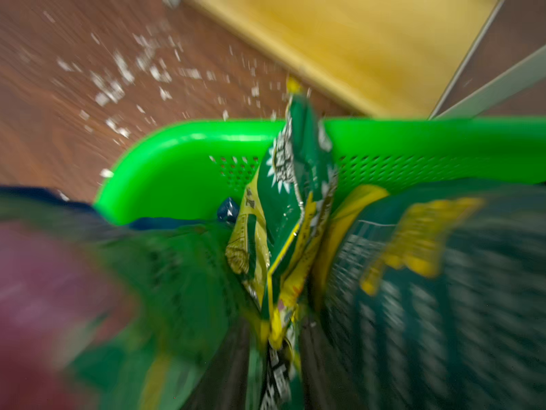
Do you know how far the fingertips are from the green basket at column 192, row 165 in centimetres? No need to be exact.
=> 11 centimetres
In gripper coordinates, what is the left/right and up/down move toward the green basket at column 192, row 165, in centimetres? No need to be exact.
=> left 6 centimetres; up 4 centimetres
